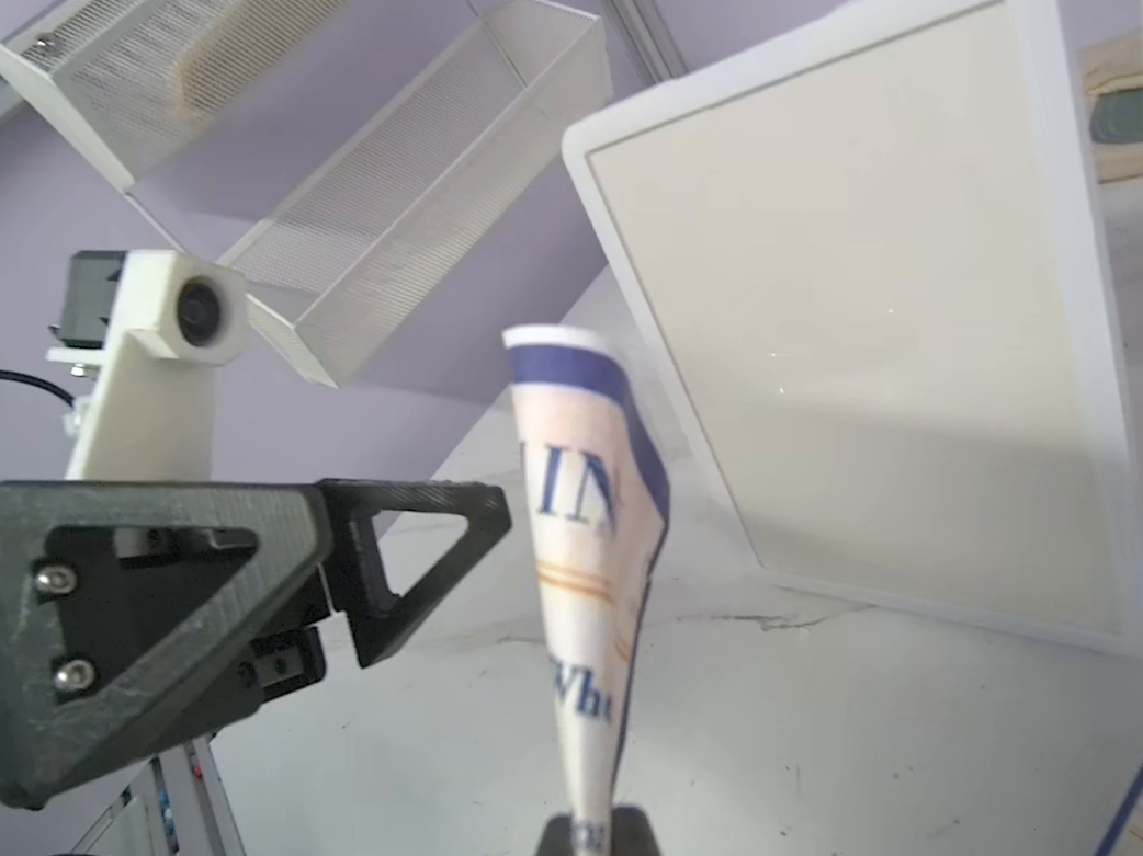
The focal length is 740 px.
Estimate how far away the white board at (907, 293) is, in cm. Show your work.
Physical size ≈ 21.9 cm
Opposite edges: (793, 32), (1059, 639)
Size in pixels = √((1059 - 793)² + (639 - 32)²) = 663 px
Distance from the camera = focal length × physical size / size in pixels = 740 × 21.9 / 663 = 24.4 cm
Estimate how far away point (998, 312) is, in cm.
21.5
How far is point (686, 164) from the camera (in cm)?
25.3
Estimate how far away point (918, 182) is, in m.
0.208
